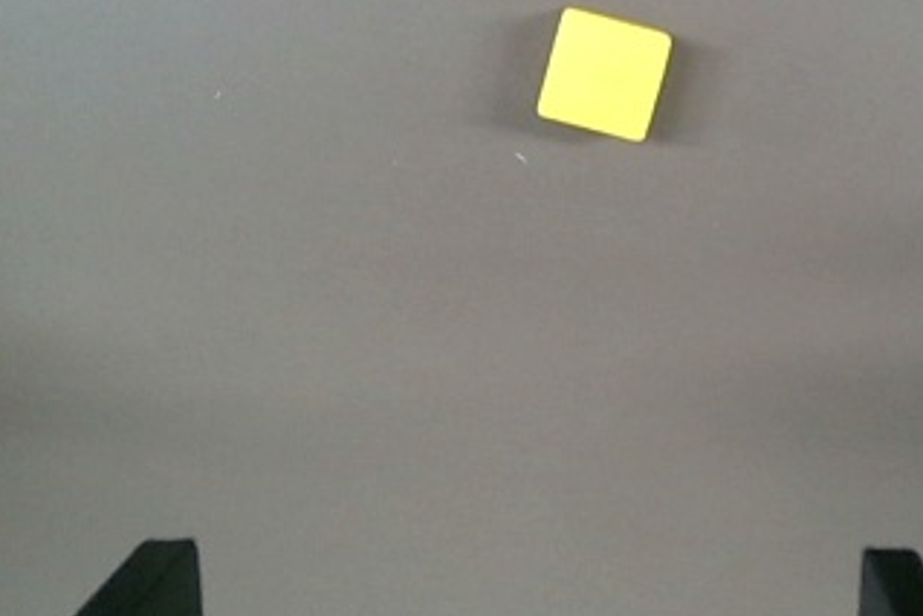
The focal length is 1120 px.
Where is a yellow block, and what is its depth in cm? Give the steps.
Pixel: (603, 76)
Edge pixels: (552, 61), (658, 89)
Size in the image = sqrt((658 - 552)^2 + (89 - 61)^2) = 110 px
Real size ≈ 4.9 cm
Distance = focal length * real size / size in the image = 1120 * 4.9 / 110 = 49.9 cm
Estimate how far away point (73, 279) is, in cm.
56.0
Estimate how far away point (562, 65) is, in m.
0.495
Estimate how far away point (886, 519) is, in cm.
58.2
